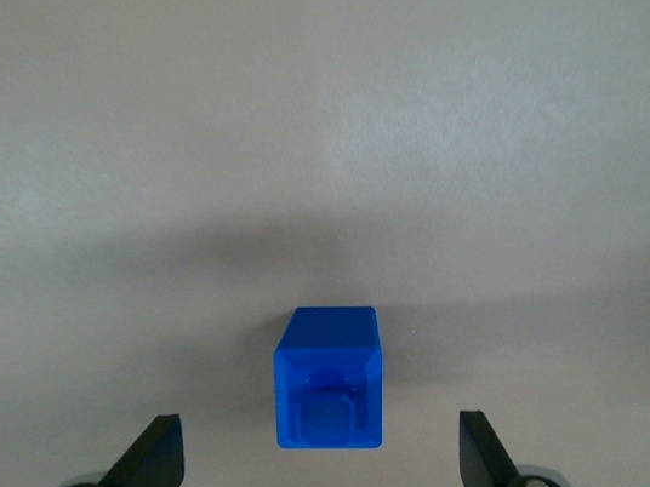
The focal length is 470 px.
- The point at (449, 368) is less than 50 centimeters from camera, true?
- yes
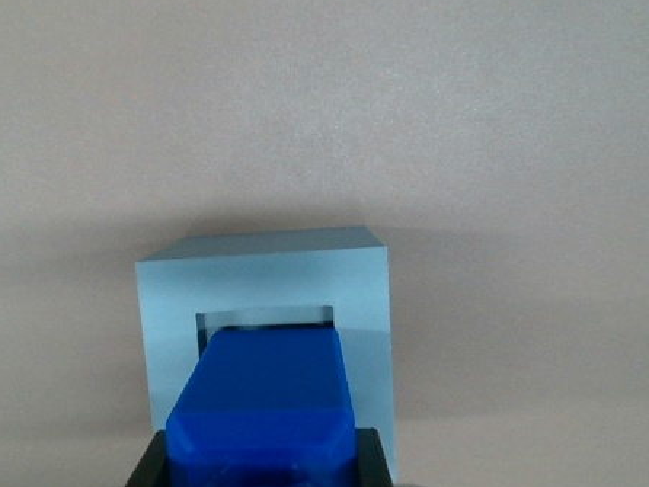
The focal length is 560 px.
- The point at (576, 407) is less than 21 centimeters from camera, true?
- no
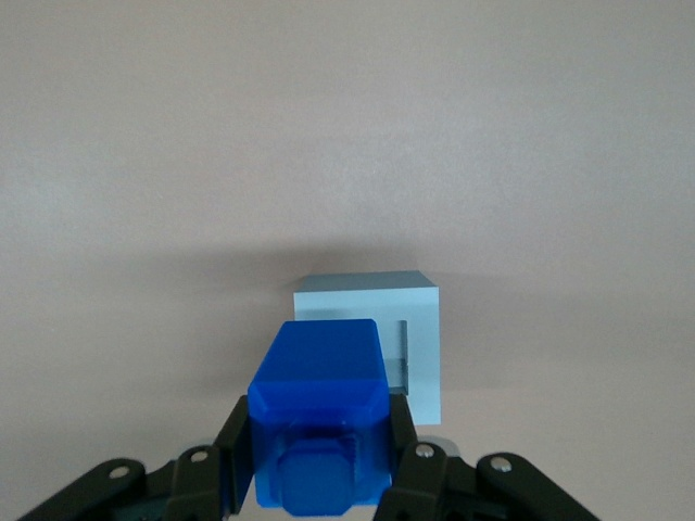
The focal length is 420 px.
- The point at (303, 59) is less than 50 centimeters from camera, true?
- yes
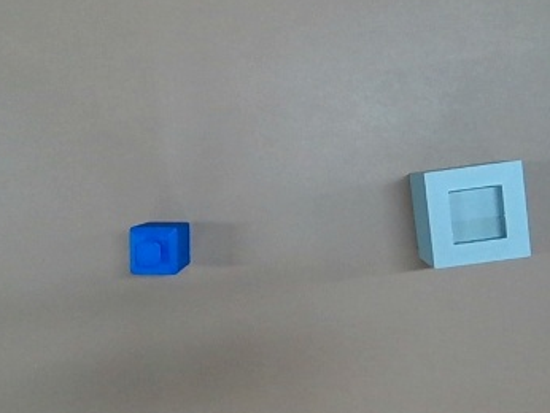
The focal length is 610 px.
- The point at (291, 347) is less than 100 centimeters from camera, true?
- yes
